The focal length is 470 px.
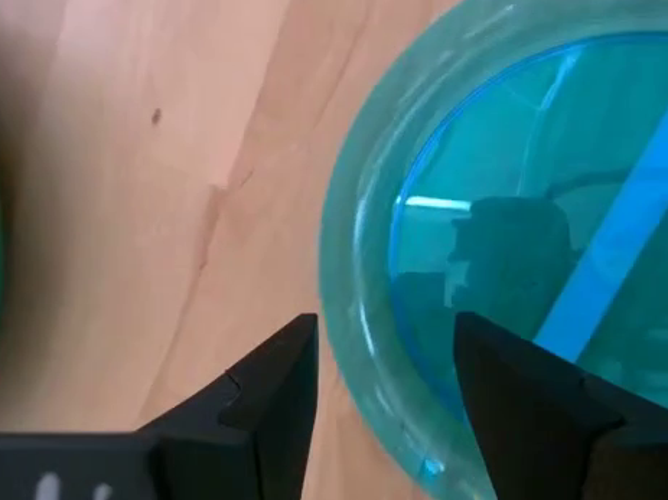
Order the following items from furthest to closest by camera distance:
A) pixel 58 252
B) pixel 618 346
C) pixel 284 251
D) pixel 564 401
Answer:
pixel 58 252 > pixel 284 251 > pixel 618 346 > pixel 564 401

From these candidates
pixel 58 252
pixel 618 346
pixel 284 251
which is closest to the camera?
pixel 618 346

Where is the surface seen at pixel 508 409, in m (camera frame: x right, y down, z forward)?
(0.029, 0.027, 0.078)

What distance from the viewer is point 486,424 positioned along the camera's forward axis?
0.284 feet

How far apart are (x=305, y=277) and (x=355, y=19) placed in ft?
0.275

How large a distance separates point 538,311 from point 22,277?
19.6cm

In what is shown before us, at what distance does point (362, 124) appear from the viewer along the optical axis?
0.145m

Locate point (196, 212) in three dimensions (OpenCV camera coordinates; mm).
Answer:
(-49, -13, 166)

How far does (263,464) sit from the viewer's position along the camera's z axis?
2.59 inches

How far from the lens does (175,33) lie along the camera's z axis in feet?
0.556

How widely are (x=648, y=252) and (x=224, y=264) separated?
0.419 feet

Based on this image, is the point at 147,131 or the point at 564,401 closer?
the point at 564,401

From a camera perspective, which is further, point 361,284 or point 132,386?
point 132,386

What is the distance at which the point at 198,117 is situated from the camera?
0.546 feet

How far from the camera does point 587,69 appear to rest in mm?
124

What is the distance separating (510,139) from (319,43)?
0.224 feet

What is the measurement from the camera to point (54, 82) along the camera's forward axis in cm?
18.7

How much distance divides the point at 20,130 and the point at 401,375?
0.592ft

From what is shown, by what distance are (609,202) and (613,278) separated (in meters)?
0.020

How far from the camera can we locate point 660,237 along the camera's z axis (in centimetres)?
12.0

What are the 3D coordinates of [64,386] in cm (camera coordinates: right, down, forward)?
(-10.7, 5.5, 18.5)

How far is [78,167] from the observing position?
18.3cm

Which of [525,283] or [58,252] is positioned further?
[58,252]
